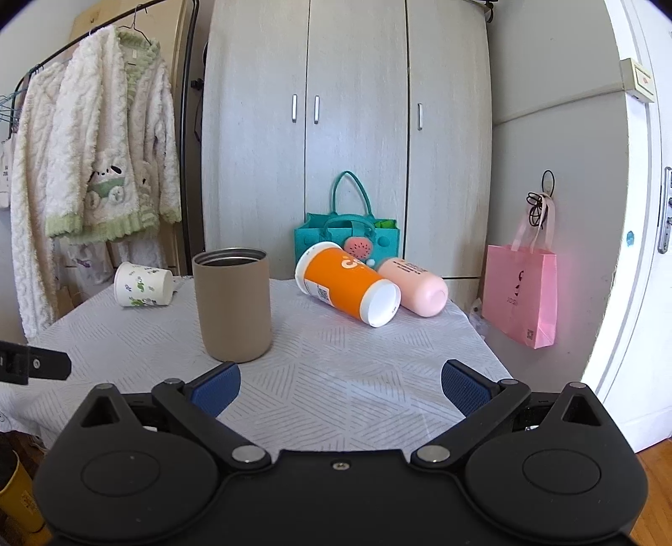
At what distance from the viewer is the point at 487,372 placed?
0.292 meters

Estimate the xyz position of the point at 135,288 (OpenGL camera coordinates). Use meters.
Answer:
(-0.292, 0.006, -0.377)

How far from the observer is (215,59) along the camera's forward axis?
0.772m

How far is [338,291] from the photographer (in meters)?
0.393

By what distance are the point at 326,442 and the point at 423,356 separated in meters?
0.159

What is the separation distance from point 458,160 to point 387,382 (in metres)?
1.005

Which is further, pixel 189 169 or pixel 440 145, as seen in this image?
pixel 189 169

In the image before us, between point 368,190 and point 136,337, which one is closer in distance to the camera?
point 136,337

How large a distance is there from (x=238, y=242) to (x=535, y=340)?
0.970 metres

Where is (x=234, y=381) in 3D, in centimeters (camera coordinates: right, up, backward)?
(-4.2, -3.6, -11.7)

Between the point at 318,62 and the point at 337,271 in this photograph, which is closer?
the point at 337,271

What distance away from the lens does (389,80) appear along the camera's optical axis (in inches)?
34.76

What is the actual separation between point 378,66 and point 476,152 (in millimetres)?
480

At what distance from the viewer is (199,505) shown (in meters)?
0.040

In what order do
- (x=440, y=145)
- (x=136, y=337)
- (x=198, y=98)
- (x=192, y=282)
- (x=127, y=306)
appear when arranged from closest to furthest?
(x=136, y=337)
(x=127, y=306)
(x=192, y=282)
(x=440, y=145)
(x=198, y=98)

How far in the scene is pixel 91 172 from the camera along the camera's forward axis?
0.539 metres

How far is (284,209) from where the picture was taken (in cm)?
99.9

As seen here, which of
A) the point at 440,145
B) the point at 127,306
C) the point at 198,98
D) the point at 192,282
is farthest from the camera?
the point at 198,98

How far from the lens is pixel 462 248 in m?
1.134

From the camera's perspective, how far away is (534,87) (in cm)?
70.4

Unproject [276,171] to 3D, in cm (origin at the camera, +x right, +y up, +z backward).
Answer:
(-20.8, 39.7, -95.3)

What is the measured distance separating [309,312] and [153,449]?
0.366m

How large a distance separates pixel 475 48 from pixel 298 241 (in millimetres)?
1030
